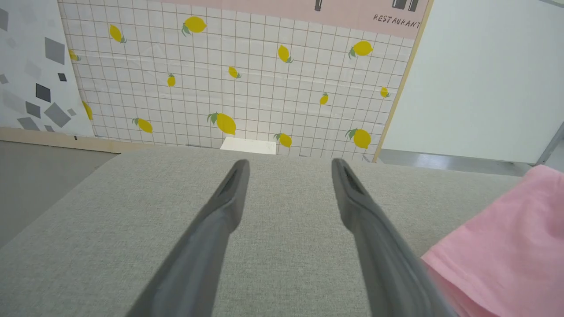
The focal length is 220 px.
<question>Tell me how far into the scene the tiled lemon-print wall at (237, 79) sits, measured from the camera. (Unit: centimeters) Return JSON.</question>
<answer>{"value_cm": 81.8}</answer>
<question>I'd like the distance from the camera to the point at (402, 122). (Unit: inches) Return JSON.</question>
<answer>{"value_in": 42.9}</answer>
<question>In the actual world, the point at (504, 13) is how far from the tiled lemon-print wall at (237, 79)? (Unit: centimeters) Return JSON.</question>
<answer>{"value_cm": 116.5}</answer>
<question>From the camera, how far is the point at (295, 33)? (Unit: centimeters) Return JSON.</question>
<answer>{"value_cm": 74.6}</answer>
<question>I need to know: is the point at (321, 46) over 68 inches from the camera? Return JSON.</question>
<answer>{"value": false}</answer>
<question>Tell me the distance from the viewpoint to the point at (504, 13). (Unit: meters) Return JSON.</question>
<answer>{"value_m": 0.853}</answer>
